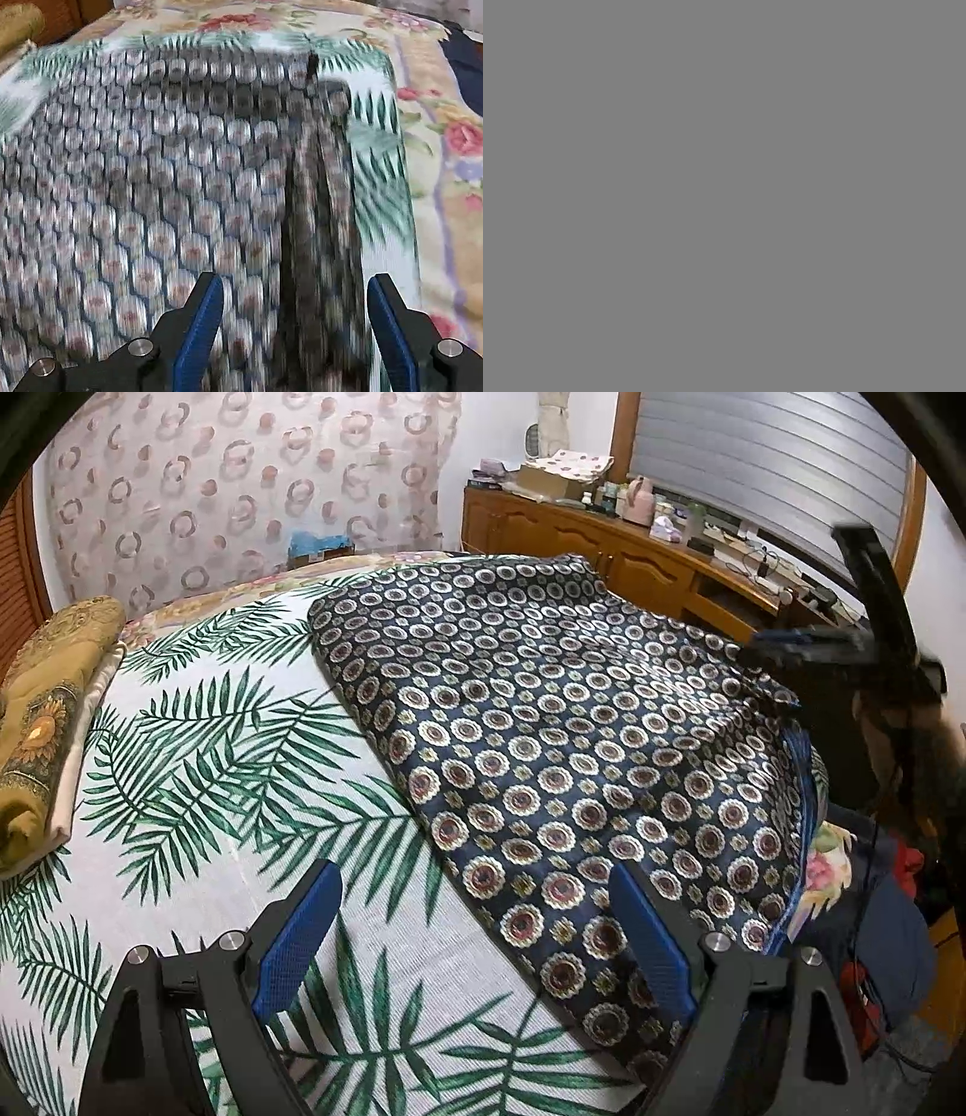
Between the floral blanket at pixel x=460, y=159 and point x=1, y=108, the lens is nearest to point x=1, y=108.
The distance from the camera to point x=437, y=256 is 41.9 centimeters.
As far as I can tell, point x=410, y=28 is 97.3 centimeters from the camera.
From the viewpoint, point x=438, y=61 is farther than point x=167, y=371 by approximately 73.9 centimeters.
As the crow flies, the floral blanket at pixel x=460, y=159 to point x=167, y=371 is 63.2 centimeters.
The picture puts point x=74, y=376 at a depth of 7.0 centimeters.
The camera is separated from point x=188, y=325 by 8.9 centimeters.
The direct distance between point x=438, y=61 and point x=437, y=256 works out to 65.9 centimeters.
